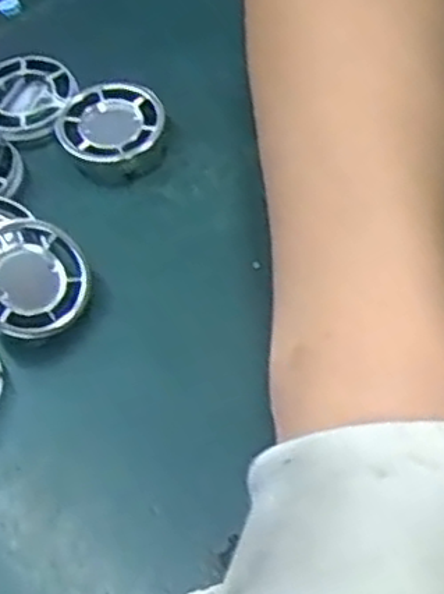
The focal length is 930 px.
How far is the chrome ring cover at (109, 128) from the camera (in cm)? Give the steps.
Endpoints: (55, 123), (165, 122)
Physical size ≈ 4.0 cm
Size in pixels = √((165 − 55)² + (123 − 122)²) = 110 px
Depth = focal length × physical size ÷ size in pixels = 930 × 4.0 ÷ 110 = 33.8 cm
